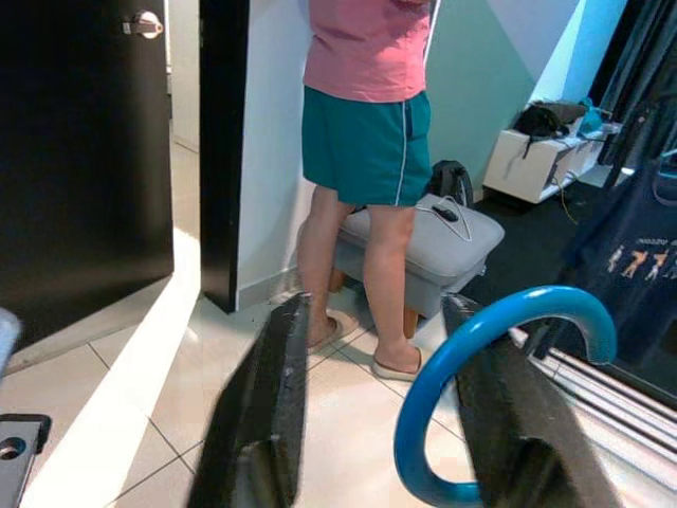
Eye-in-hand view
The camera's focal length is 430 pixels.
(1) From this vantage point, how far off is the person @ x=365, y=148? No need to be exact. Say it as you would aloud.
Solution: Ninety-two centimetres.
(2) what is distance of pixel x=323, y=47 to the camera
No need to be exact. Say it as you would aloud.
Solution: Eighty-eight centimetres.
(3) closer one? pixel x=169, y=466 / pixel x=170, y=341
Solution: Pixel x=169, y=466.
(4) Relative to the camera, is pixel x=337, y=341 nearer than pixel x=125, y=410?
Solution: No.
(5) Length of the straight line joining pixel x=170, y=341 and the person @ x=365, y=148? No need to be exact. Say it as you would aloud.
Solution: Seventy-six centimetres.
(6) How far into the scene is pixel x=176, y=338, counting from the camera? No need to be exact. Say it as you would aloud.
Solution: One hundred twenty centimetres.
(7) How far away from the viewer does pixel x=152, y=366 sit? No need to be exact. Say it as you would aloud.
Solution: One hundred eleven centimetres.
